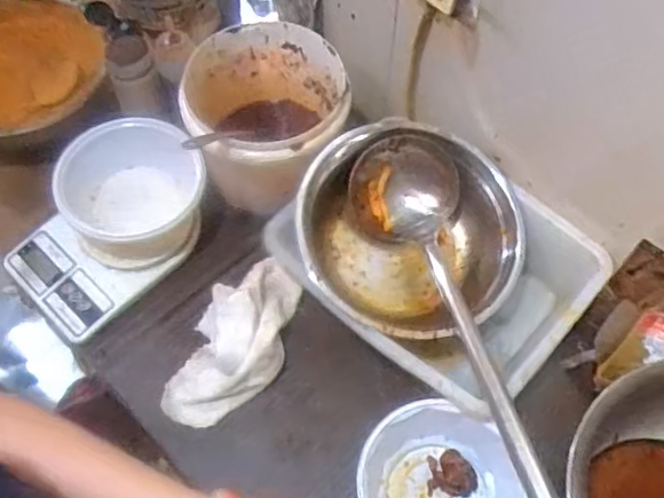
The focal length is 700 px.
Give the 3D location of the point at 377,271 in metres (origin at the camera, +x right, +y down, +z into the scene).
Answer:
(0.053, 0.027, 0.828)

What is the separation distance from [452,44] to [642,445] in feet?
1.544

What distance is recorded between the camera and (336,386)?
78.5cm

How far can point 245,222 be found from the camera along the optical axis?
0.876 metres

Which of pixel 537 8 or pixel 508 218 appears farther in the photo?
pixel 508 218

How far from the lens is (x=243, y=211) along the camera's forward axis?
2.874 feet

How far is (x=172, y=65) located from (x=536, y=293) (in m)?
0.516

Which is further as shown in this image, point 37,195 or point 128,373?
point 37,195

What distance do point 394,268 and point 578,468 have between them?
0.993ft

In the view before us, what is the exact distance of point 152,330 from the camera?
81.8cm

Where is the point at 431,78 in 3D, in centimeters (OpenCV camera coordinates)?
(11.8, -20.4, 84.6)

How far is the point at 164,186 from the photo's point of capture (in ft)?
2.819

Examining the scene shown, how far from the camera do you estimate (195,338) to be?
2.653ft

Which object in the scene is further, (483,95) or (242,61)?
(242,61)

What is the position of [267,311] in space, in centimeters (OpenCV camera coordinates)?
(-7.1, 6.9, 77.0)

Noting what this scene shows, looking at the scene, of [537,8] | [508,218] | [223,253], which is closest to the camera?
[537,8]

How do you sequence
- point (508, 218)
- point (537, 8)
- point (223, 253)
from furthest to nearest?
point (223, 253) → point (508, 218) → point (537, 8)

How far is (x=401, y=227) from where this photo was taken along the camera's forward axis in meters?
0.834

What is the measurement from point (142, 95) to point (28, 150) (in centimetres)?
19.1

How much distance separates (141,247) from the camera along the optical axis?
32.04 inches

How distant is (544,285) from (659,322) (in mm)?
161

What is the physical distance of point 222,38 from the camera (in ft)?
2.805

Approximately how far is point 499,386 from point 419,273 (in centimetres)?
17.7
